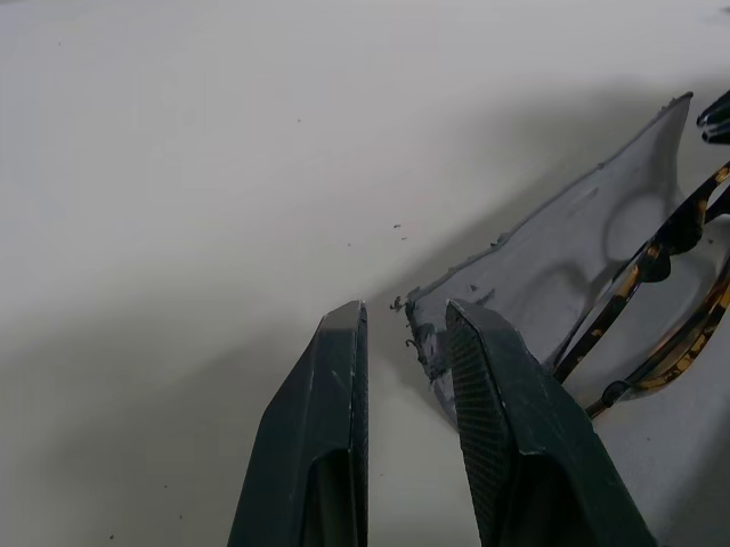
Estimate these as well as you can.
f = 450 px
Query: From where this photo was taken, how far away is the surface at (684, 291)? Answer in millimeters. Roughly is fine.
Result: 167 millimeters
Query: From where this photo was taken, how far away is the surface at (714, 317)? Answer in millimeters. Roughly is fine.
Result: 161 millimeters
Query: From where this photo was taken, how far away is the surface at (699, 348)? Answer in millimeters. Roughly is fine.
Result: 151 millimeters
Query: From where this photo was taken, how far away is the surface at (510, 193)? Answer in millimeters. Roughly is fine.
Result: 198 millimeters
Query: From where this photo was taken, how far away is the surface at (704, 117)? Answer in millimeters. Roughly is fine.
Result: 154 millimeters
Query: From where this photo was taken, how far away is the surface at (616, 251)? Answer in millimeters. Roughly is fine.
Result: 175 millimeters
